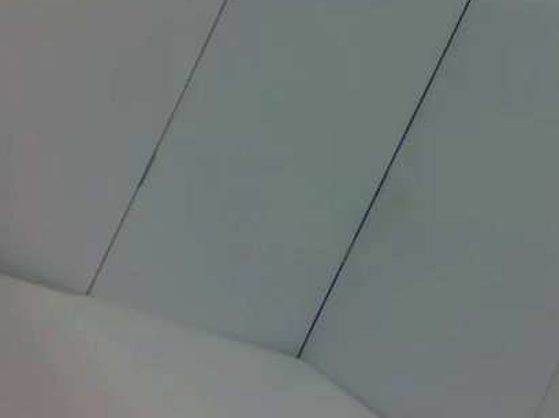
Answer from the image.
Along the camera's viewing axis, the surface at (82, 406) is 65.9 centimetres out.
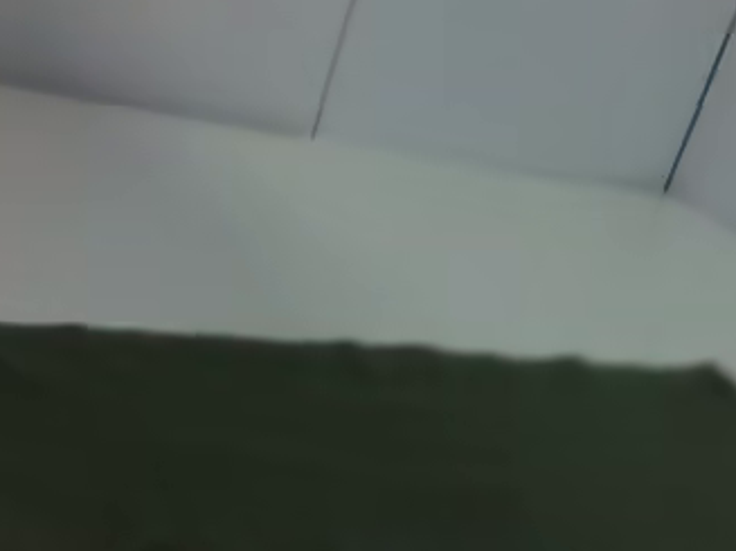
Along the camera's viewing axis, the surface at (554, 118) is 115.3 centimetres out.
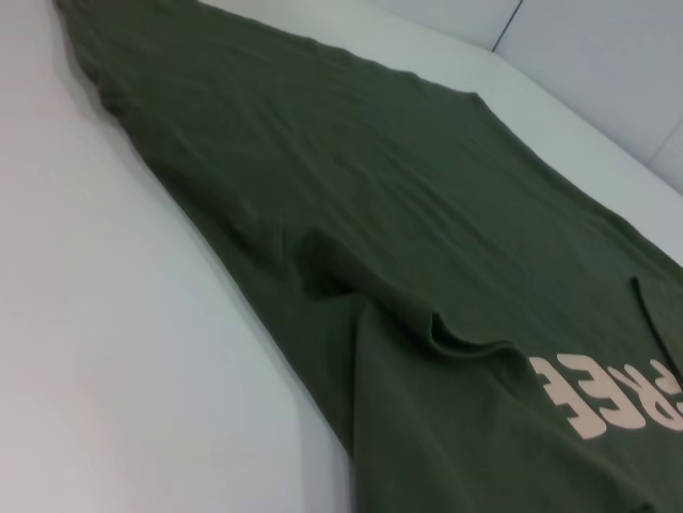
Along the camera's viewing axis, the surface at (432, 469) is 23.1 centimetres out.
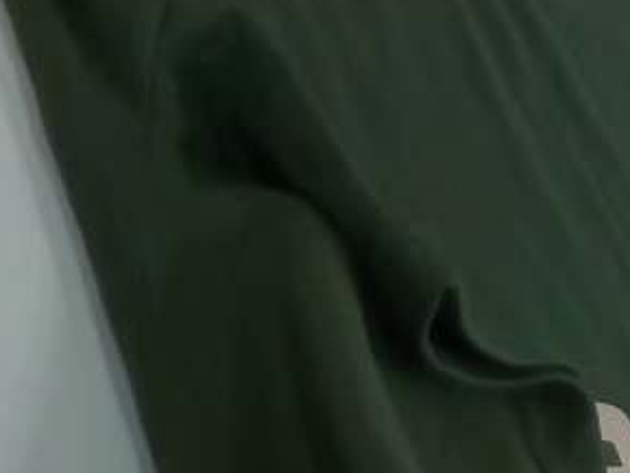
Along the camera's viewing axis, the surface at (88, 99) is 27.0 centimetres out.
